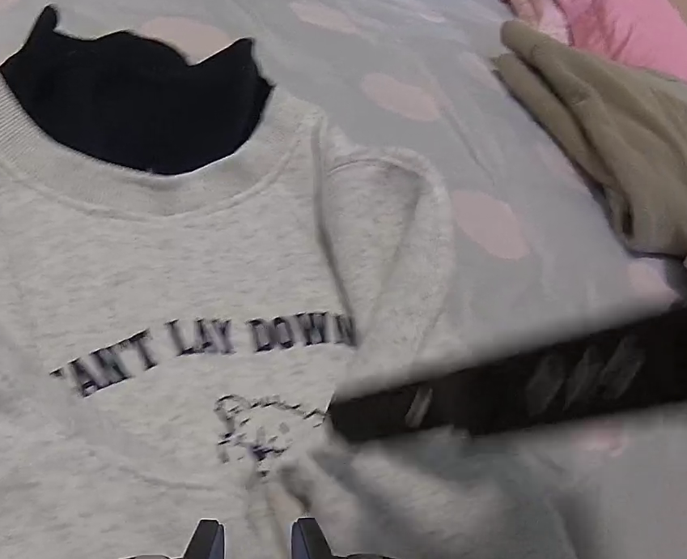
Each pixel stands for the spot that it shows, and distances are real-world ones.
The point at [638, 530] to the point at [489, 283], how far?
It comes to 17.7 centimetres.

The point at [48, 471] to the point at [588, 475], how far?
It comes to 27.6 centimetres.

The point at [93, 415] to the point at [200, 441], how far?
It comes to 4.7 centimetres.

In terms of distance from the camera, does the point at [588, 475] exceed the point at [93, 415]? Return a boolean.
true

